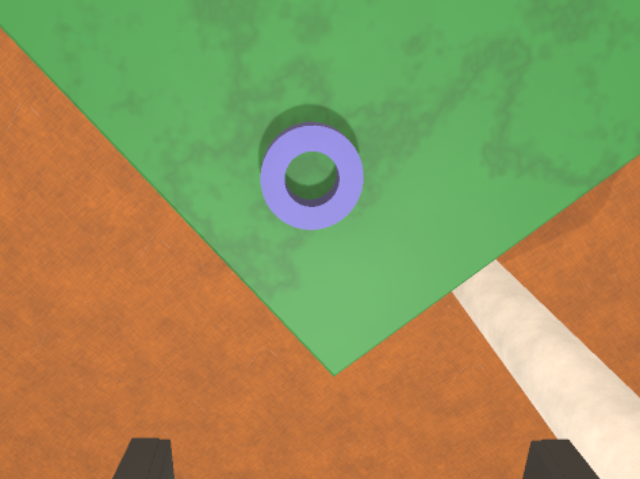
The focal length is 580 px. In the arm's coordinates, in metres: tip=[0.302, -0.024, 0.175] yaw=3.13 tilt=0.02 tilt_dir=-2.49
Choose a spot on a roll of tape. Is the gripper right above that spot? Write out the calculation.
Roll of tape: pixel (320, 206)
Spot straight below the gripper: (307, 212)
Gap right in the picture ≈ 0.007 m
Gap up in the picture ≈ 0.004 m
Picture right, in the arm's axes = (cos(yaw), sin(yaw)) = (cos(3.13), sin(3.13)) = (-1.000, 0.012)
Picture up, in the arm's axes = (-sin(yaw), cos(yaw)) = (-0.012, -1.000)
Move = gap right · picture right + gap up · picture up = 0.007 · (-1.000, 0.012) + 0.004 · (-0.012, -1.000) = (-0.007, -0.004) m
Goal = tip + move = (0.302, -0.024) + (-0.007, -0.004) = (0.295, -0.028) m
Distance to move = √((-0.007)² + (-0.004)²) = 0.008 m
Lined up (within 0.02 m)? 0.008 < 0.02, so yes
